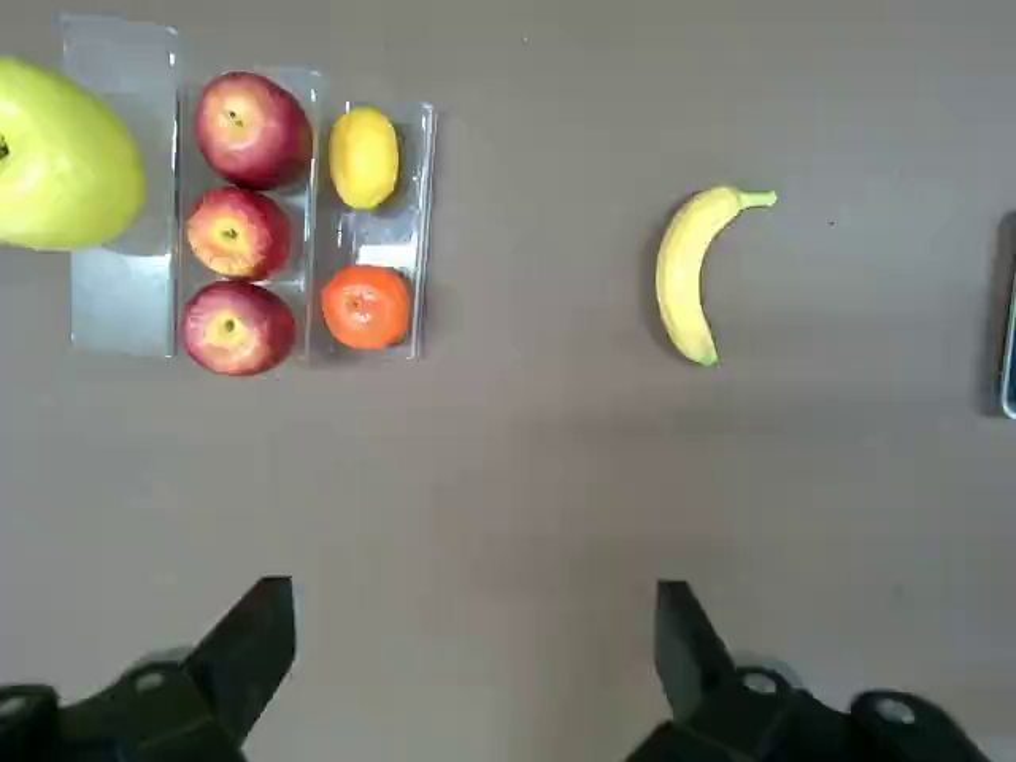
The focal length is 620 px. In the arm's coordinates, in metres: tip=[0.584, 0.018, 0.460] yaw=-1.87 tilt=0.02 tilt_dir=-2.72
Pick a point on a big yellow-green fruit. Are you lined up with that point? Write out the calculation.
Big yellow-green fruit: pixel (64, 154)
Going straight down, the gripper lands at: (503, 374)
Error right in the image ≈ -0.260 m
Error up in the image ≈ 0.162 m
Image right, in the arm's axes = (cos(yaw), sin(yaw)) = (cos(-1.87), sin(-1.87)) = (-0.295, -0.956)
Image up, in the arm's axes = (-sin(yaw), cos(yaw)) = (0.956, -0.295)
Move = error right × image right + error up × image up = -0.260 × (-0.295, -0.956) + 0.162 × (0.956, -0.295) = (0.232, 0.201) m
New position = tip + move = (0.584, 0.018) + (0.232, 0.201) = (0.816, 0.219) m
Distance to move = √(0.232² + 0.201²) = 0.307 m
Lined up (within 0.02 m)? 0.307 ≥ 0.02, so no
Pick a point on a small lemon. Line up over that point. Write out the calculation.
Small lemon: pixel (362, 156)
Going straight down, the gripper lands at: (503, 374)
Error right in the image ≈ -0.114 m
Error up in the image ≈ 0.192 m
Image right, in the arm's axes = (cos(yaw), sin(yaw)) = (cos(-1.87), sin(-1.87)) = (-0.295, -0.956)
Image up, in the arm's axes = (-sin(yaw), cos(yaw)) = (0.956, -0.295)
Move = error right × image right + error up × image up = -0.114 × (-0.295, -0.956) + 0.192 × (0.956, -0.295) = (0.217, 0.052) m
New position = tip + move = (0.584, 0.018) + (0.217, 0.052) = (0.801, 0.070) m
Distance to move = √(0.217² + 0.052²) = 0.223 m
Lined up before moving (within 0.02 m)? 0.223 ≥ 0.02, so no
